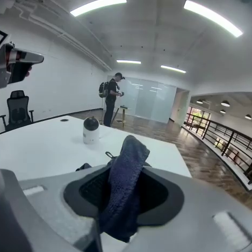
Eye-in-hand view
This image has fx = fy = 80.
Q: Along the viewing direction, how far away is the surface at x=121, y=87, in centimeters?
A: approximately 452.5 centimeters
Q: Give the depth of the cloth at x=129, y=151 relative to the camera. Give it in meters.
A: approximately 0.094 meters
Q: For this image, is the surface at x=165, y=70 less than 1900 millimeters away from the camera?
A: no
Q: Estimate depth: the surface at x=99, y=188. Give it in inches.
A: approximately 2.9 inches
